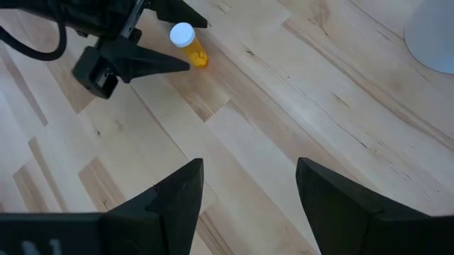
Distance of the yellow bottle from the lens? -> Estimated at 258 millimetres.
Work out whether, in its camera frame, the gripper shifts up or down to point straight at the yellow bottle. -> It has to go up to point at the yellow bottle.
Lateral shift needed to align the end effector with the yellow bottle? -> Roughly 62 millimetres left.
